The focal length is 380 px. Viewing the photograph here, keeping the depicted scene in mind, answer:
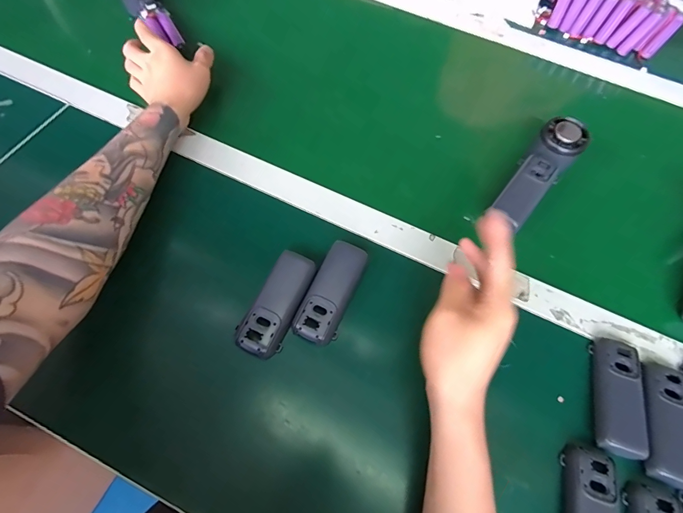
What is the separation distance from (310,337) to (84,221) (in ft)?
0.720

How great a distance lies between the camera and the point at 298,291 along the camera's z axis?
38.2 centimetres

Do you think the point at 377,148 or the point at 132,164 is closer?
the point at 132,164

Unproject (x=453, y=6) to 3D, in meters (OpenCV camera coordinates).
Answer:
(0.189, -0.423, 0.646)

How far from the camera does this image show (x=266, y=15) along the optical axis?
731mm

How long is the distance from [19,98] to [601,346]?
0.890 m

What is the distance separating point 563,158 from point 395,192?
0.592 m

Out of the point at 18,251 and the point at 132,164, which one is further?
the point at 132,164

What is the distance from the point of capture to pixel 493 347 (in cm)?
29.5

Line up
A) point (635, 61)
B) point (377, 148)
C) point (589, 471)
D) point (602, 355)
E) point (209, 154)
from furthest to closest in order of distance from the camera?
1. point (377, 148)
2. point (635, 61)
3. point (209, 154)
4. point (602, 355)
5. point (589, 471)

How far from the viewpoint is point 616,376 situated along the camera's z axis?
14.15 inches

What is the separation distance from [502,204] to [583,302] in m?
0.137

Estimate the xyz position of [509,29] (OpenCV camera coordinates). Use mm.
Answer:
(275, -371, 625)

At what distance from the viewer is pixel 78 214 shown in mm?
318

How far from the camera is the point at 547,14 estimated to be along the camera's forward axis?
2.129 feet

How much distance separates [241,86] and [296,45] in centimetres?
15.3

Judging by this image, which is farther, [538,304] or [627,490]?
[538,304]

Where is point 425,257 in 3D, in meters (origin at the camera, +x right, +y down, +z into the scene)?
(0.096, 0.001, 0.432)

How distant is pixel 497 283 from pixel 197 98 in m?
0.401

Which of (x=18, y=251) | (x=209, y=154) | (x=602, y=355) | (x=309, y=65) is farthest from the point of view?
(x=309, y=65)

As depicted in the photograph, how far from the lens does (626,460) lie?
1.131 ft

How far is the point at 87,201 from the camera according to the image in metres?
0.332

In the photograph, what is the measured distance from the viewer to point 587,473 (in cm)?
32.3
